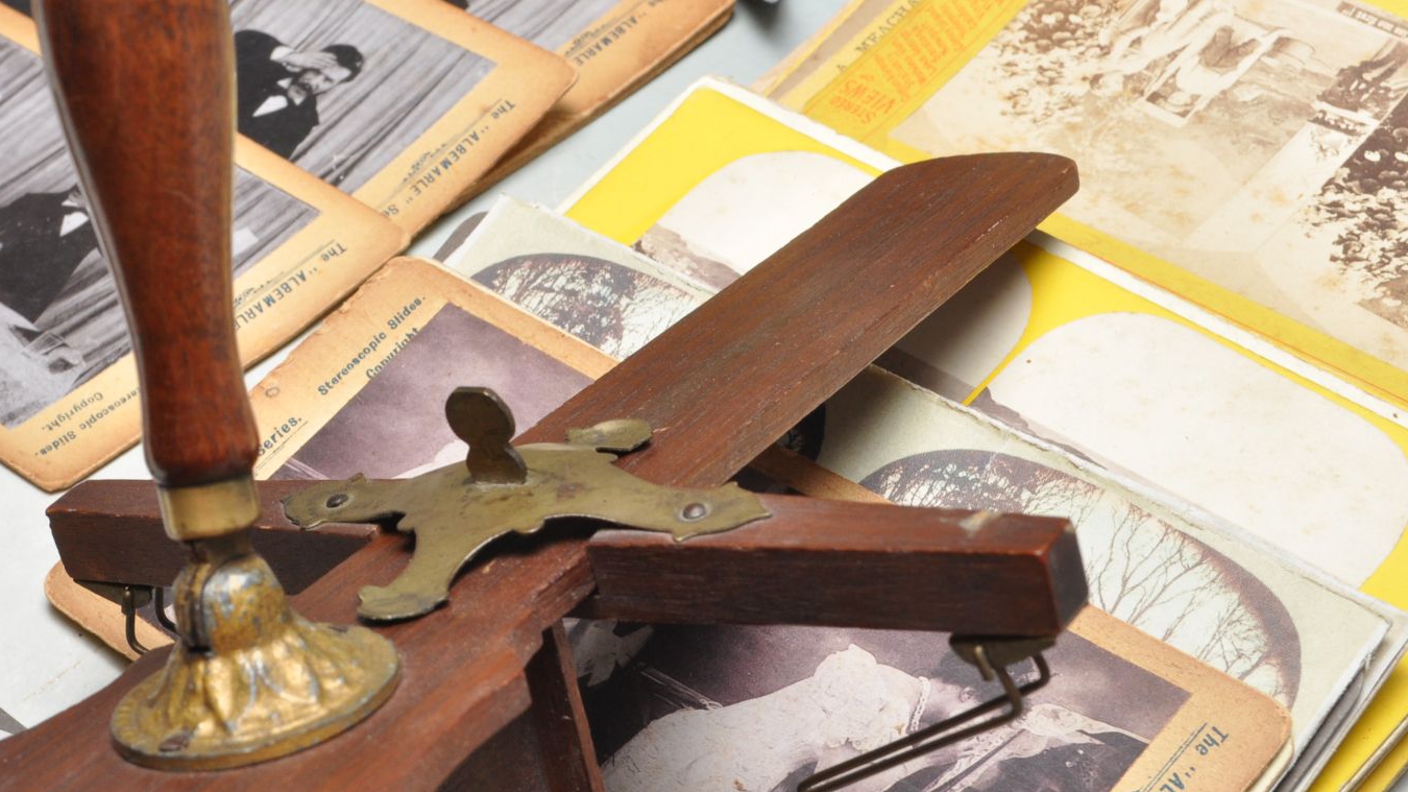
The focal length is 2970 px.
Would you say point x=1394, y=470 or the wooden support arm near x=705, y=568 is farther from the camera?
Point x=1394, y=470.
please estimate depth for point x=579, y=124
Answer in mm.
670 millimeters.
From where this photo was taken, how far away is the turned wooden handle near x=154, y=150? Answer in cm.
36.9 centimeters.
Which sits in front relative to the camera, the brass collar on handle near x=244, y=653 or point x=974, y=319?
The brass collar on handle near x=244, y=653.
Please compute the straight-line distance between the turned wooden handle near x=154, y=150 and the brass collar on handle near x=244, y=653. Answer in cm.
7.3 centimeters.
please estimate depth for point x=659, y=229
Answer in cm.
62.1 centimeters.
